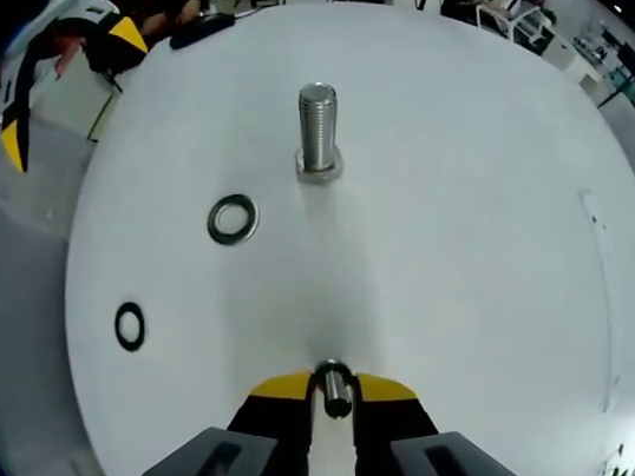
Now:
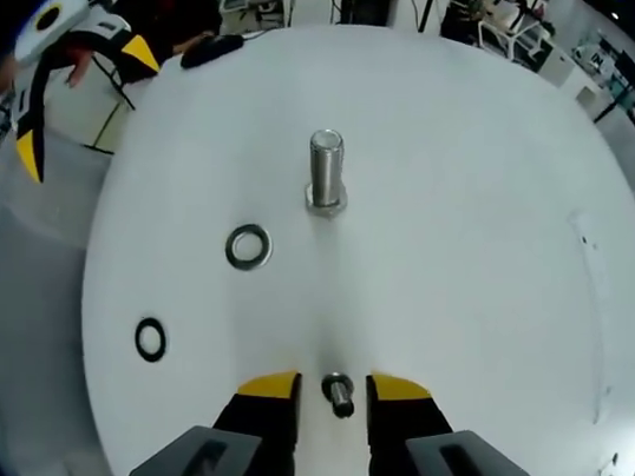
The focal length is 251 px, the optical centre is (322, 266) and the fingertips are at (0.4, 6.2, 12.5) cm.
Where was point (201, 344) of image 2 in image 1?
[182, 330]
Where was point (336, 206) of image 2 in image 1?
[331, 171]
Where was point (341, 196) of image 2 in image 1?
[336, 160]
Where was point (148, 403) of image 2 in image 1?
[131, 395]
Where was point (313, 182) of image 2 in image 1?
[304, 145]
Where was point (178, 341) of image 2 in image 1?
[159, 327]
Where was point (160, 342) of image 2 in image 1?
[139, 328]
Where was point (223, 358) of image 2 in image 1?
[207, 345]
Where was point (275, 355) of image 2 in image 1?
[264, 341]
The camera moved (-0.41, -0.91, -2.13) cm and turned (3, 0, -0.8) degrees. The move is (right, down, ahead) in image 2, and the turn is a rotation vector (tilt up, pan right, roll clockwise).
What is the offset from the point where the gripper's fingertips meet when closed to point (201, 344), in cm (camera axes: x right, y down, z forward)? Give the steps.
Same point in image 1: (182, 330)
Lens distortion: too large to triangulate
Depth: about 15.9 cm
Right of the camera: about -8.7 cm
Down from the camera: about 5.6 cm
From the fingertips = (right, down, depth) - fingertips = (-8.7, 5.6, 15.9) - (0.4, 6.2, 12.5) = (-9.1, -0.6, 3.4) cm
Is that point where the fingertips would close? no
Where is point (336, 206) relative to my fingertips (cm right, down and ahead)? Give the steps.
Same point in image 1: (331, 171)
Lens distortion: too large to triangulate
Depth: about 17.6 cm
Right of the camera = (x - centre x) * depth / focal length = (336 - 322) * 17.6 / 251 = 1.0 cm
Down from the camera = (y - centre y) * depth / focal length = (206 - 266) * 17.6 / 251 = -4.2 cm
From the fingertips = (right, down, depth) - fingertips = (1.0, -4.2, 17.6) - (0.4, 6.2, 12.5) = (0.6, -10.4, 5.1) cm
Is that point where the fingertips would close? no
